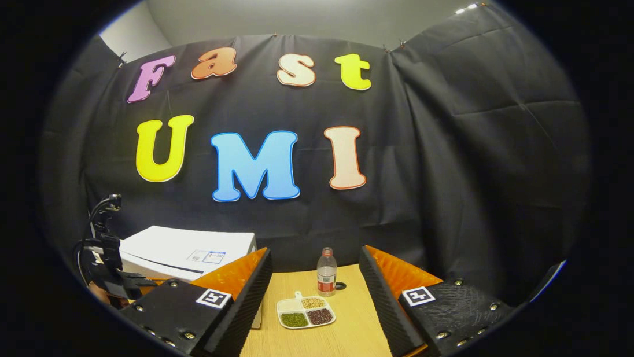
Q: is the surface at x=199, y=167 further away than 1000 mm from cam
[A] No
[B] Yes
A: A
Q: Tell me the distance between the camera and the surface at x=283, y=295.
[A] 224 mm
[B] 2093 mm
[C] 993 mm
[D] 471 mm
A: D
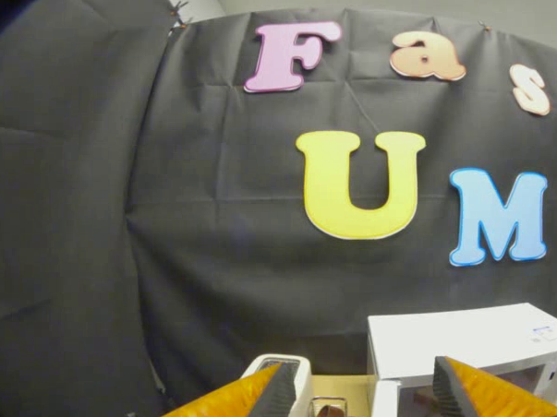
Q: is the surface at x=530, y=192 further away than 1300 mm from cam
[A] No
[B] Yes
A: A
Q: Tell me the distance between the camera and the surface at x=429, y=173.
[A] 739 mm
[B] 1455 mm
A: A
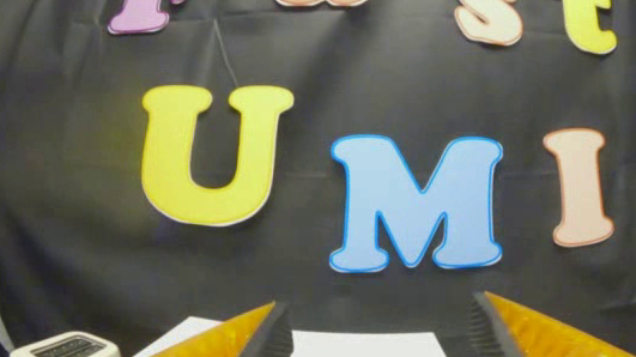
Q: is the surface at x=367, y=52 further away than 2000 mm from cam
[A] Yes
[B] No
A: B
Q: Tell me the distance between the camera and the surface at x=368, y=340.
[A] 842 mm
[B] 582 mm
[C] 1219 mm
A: B
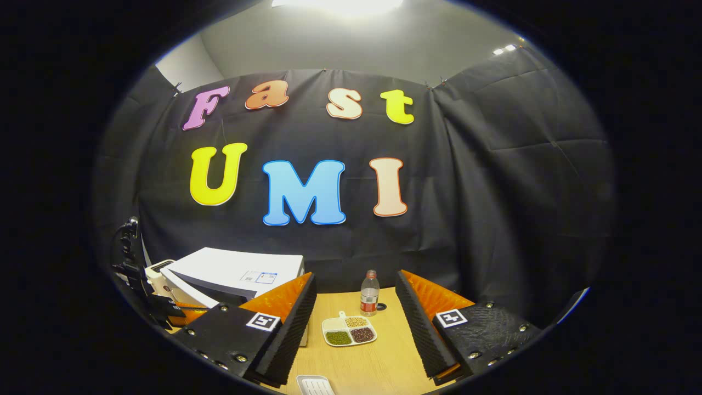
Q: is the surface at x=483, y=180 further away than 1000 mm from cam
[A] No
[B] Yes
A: A
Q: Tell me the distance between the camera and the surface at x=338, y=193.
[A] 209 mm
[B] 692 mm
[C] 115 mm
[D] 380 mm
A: B
